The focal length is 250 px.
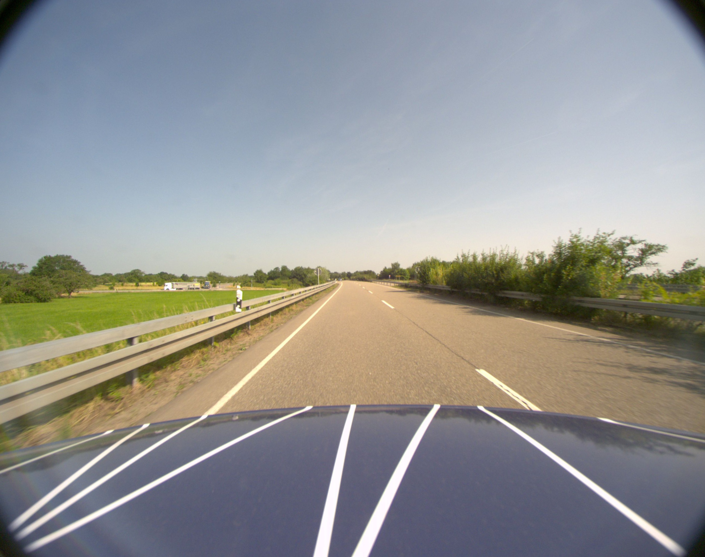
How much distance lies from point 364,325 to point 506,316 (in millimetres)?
5566

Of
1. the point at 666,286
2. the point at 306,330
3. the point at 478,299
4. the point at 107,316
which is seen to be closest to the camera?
the point at 306,330

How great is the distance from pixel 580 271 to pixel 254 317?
10.4 meters

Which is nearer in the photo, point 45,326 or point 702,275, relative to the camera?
point 702,275

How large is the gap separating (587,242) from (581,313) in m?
2.69

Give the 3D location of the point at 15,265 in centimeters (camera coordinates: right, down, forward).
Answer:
(-10410, -497, 7611)

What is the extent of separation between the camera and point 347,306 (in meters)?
14.4

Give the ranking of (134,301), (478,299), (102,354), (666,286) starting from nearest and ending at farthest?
1. (102,354)
2. (478,299)
3. (666,286)
4. (134,301)

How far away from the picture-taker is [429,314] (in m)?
10.4

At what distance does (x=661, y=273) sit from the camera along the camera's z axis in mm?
20792

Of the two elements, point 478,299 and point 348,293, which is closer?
point 478,299

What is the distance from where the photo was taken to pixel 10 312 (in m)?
42.2

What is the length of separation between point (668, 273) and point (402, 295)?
21611mm

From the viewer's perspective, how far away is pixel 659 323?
6.39m

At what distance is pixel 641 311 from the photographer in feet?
20.3

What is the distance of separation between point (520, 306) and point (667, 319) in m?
5.50

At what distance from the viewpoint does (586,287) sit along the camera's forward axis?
25.7ft

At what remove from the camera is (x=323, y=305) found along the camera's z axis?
49.1 ft

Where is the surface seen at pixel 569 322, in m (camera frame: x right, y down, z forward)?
(7.22, 1.39, 8.29)

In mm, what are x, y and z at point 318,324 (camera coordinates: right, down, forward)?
(-1305, 1569, 9086)

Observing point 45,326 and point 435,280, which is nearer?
point 435,280

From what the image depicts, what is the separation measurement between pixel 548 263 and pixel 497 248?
4047 mm

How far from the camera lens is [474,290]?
45.1 ft
